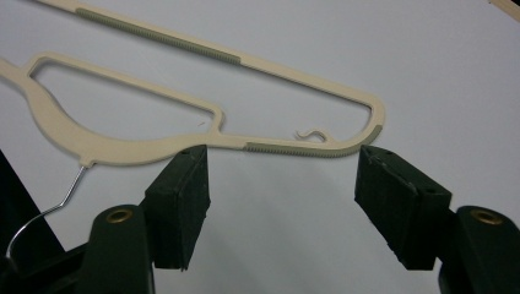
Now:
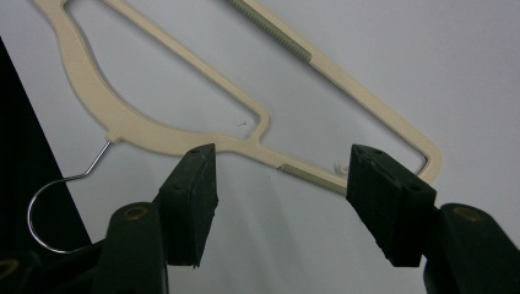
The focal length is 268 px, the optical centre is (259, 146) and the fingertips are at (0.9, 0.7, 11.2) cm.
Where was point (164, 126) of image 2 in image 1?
[132, 141]
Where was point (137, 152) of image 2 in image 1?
[111, 171]
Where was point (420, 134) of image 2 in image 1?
[355, 90]
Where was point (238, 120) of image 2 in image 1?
[197, 121]
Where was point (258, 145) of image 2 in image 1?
[218, 134]
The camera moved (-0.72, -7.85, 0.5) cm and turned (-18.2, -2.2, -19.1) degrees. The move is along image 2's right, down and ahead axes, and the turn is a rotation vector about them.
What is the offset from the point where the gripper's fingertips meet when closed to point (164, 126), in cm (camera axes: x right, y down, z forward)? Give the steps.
Match in image 1: (132, 141)
Lens distortion: small
Corrected for the turn = (132, 141) rotated by (18.2, 2.2, 19.1) degrees = (158, 11)
Disparity in y = 11 - 126 = -115 px
Pixels from centre = 11 - 146 = -135 px
Depth = (focal length * move down - pixels from centre * move ahead) / disparity = (268 * (-7.85) - (-135) * 0.5) / (-115) = (-2103.8 - (-67.5)) / (-115) = -2036.3 / (-115) = 17.7 cm
Right of the camera = (x - centre x) * depth / focal length = (164 - 259) * 17.7 / 268 = -6.3 cm
Down from the camera = (y - centre y) * depth / focal length = (126 - 146) * 17.7 / 268 = -1.3 cm
Offset = (right, down, depth) - fingertips = (-6.3, -1.3, 17.7) - (0.9, 0.7, 11.2) = (-7.2, -2.0, 6.5) cm
Between the fingers? no
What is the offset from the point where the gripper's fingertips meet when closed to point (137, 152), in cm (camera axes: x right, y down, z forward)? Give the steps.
Match in image 1: (111, 171)
Lens distortion: small
Corrected for the turn = (111, 171) rotated by (18.2, 2.2, 19.1) degrees = (131, 36)
Disparity in y = 36 - 152 = -116 px
Pixels from centre = 36 - 146 = -110 px
Depth = (focal length * move down - pixels from centre * move ahead) / disparity = (268 * (-7.85) - (-110) * 0.5) / (-116) = (-2103.8 - (-55)) / (-116) = -2048.8 / (-116) = 17.7 cm
Right of the camera = (x - centre x) * depth / focal length = (137 - 259) * 17.7 / 268 = -8.1 cm
Down from the camera = (y - centre y) * depth / focal length = (152 - 146) * 17.7 / 268 = 0.4 cm
Offset = (right, down, depth) - fingertips = (-8.1, 0.4, 17.7) - (0.9, 0.7, 11.2) = (-9.0, -0.3, 6.5) cm
Between the fingers? no
